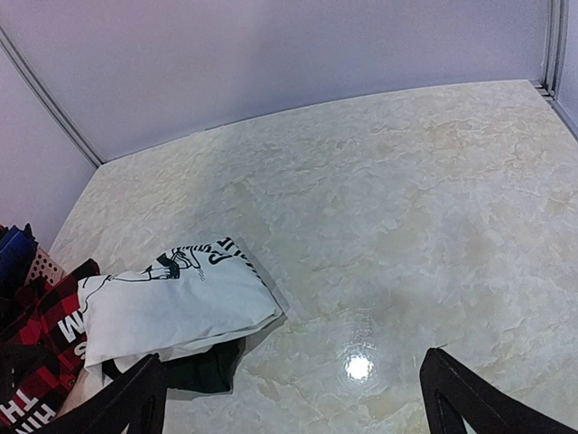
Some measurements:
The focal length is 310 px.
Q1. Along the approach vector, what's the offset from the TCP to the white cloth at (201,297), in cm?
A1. About 19.8cm

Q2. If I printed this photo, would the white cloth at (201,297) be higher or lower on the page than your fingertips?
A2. Higher

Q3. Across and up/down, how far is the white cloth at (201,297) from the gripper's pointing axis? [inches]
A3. Left by 3.9in, down by 5.3in

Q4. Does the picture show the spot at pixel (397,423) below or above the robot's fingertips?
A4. Below

